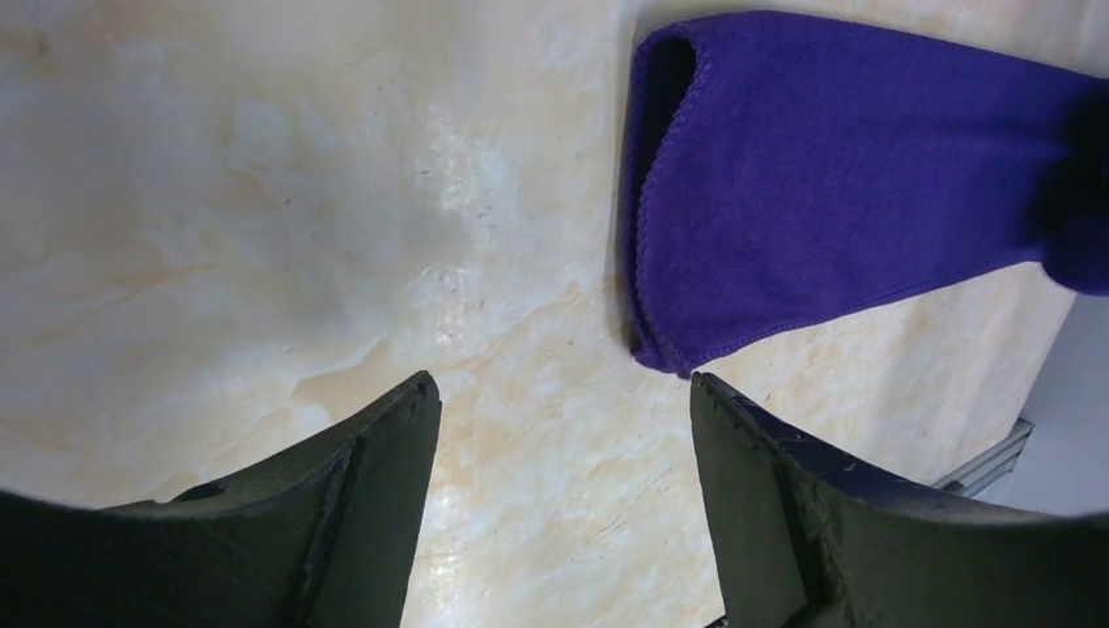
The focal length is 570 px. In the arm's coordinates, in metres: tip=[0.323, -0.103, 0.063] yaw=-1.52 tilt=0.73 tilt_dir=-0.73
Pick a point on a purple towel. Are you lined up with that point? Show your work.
Purple towel: at (861, 162)
Going straight down, the gripper lands at: (480, 322)
Gap right in the image ≈ 0.205 m
Gap up in the image ≈ 0.041 m
Image right, in the arm's axes = (cos(yaw), sin(yaw)) = (cos(-1.52), sin(-1.52)) = (0.051, -0.999)
Image up, in the arm's axes = (-sin(yaw), cos(yaw)) = (0.999, 0.051)
Move = gap right × image right + gap up × image up = 0.205 × (0.051, -0.999) + 0.041 × (0.999, 0.051) = (0.051, -0.203) m
Target = tip + move = (0.323, -0.103) + (0.051, -0.203) = (0.374, -0.306) m
Length of the move = √(0.051² + (-0.203)²) = 0.209 m
Lined up (within 0.02 m)? 0.209 ≥ 0.02, so no
